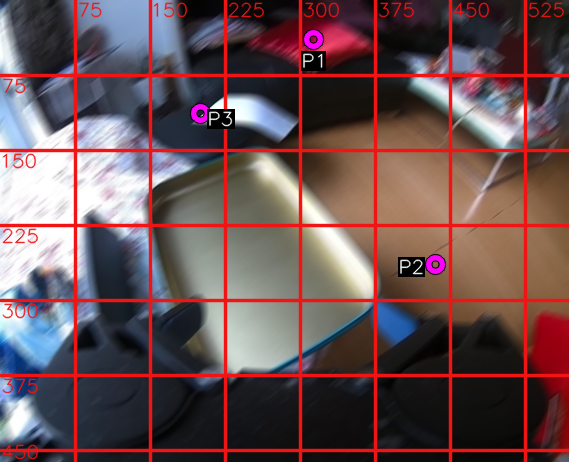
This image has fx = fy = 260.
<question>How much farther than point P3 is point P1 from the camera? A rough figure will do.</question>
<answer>about 13 centimetres</answer>
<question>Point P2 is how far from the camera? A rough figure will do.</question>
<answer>about 70 centimetres</answer>
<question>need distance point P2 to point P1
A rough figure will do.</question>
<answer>about 93 centimetres</answer>
